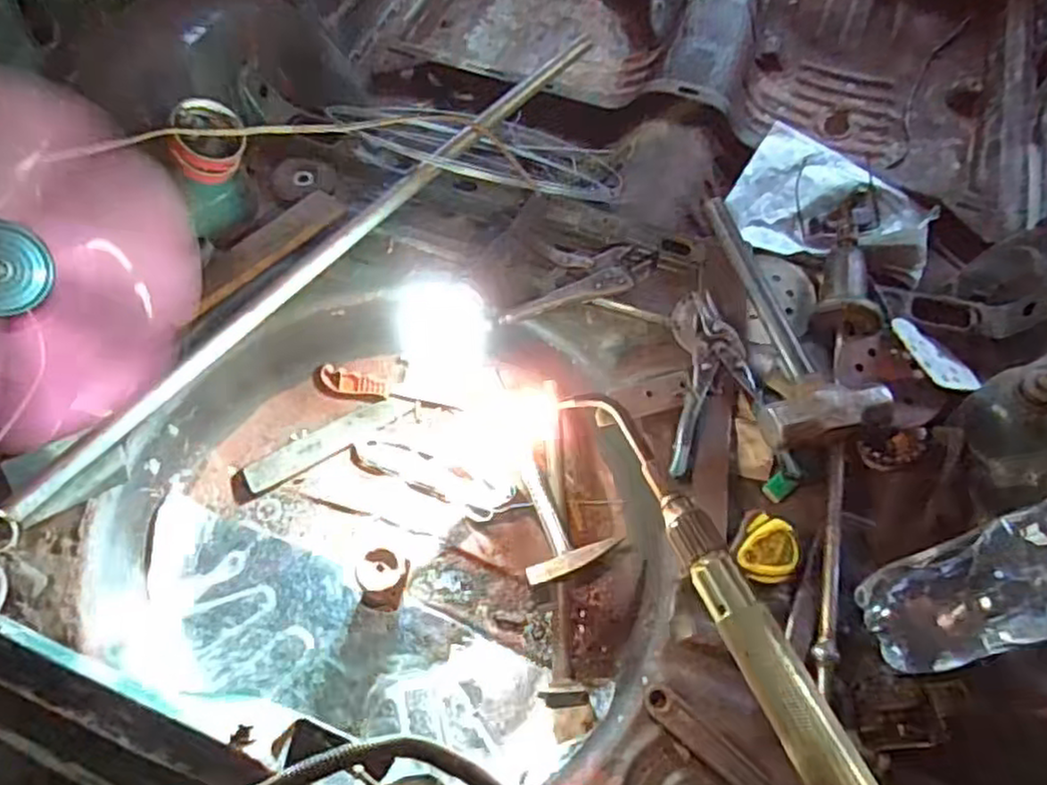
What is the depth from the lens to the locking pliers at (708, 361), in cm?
77.5
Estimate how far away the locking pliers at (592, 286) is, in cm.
87.9
